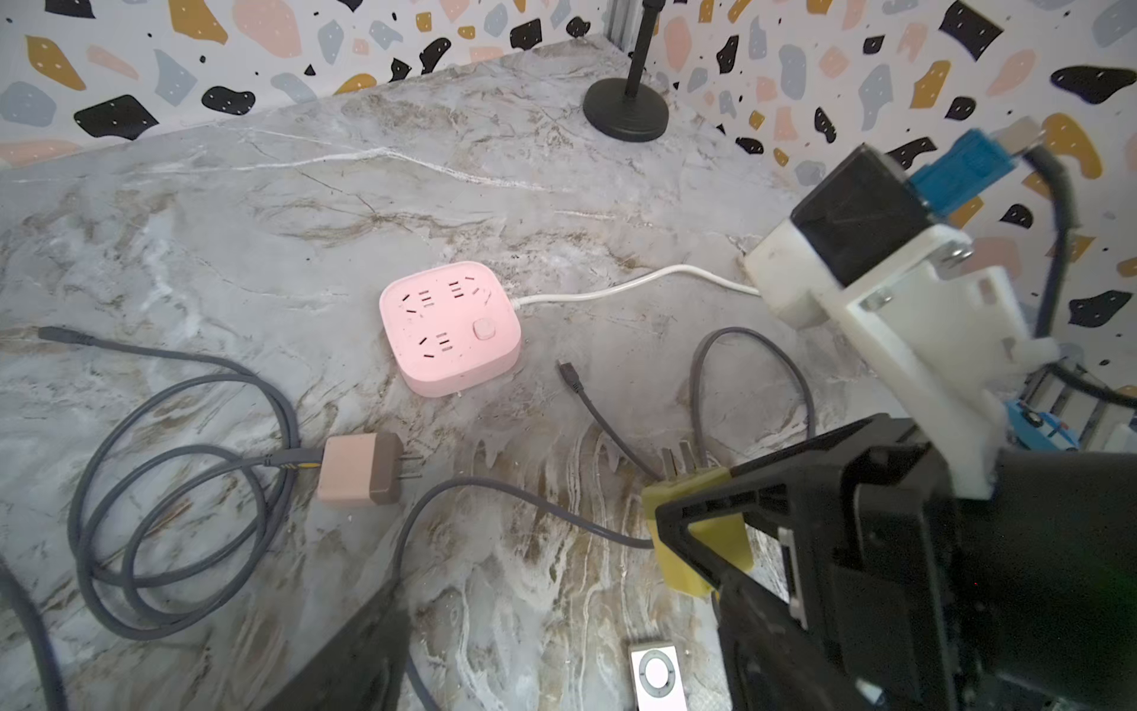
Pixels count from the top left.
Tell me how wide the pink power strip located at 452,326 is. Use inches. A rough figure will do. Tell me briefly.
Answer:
4 in, roughly.
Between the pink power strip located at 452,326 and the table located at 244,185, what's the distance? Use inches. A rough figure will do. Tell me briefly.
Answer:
That's roughly 11 in.
